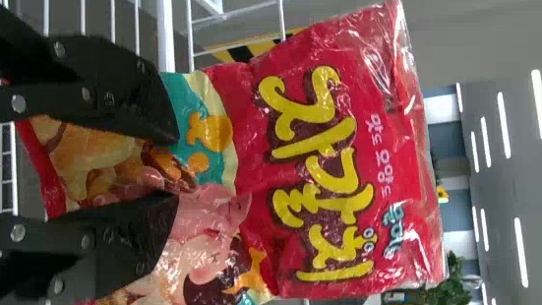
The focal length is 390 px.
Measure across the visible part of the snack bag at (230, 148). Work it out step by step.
Real size: about 13.6 cm
Opposite edges: (205, 69), (278, 295)
Apparent size = sqrt((278 - 205)^2 + (295 - 69)^2) = 237 px
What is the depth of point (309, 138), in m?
0.20
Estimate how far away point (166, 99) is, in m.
0.18
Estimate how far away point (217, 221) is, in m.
0.20
